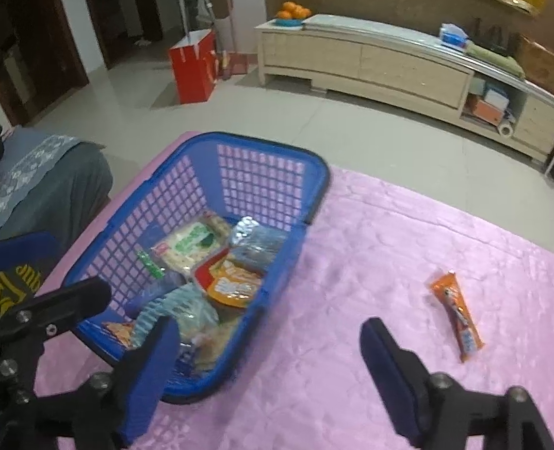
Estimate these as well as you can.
Not the pixel distance, the real one: how far is the blue plastic basket near x=268, y=143 from the spot at pixel x=185, y=128 (millimeters)? Just the number.
Answer:
1169
Tell me how far into the scene the blue plastic basket near x=268, y=143 sits, measured from the camera. I need it in millimeters. Just the number.
Answer:
304
Which is nearer to the camera, would you say: the spot at pixel x=94, y=20 or the spot at pixel x=196, y=158?
Answer:
spot at pixel x=196, y=158
At what distance from the camera does the spot at pixel x=244, y=371 appear (millimeters)? Just the number.
Answer:
274
From the camera, how far is the spot at pixel x=452, y=283 (millimeters)? Just the number.
Answer:
302
